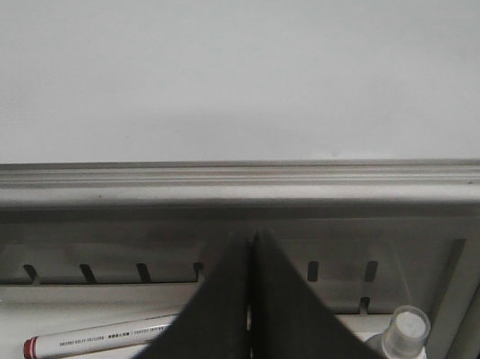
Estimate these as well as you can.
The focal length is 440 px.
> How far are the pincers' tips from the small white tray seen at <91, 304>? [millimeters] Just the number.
254
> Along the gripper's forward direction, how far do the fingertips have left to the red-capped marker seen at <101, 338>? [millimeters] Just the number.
132
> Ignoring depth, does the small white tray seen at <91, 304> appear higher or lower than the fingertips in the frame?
lower
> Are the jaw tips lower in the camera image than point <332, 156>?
yes
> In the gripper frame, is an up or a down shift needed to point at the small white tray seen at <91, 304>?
down
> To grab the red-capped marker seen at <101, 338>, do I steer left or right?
left
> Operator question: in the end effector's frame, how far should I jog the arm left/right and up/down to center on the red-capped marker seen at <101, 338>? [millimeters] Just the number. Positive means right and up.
(-101, -153)
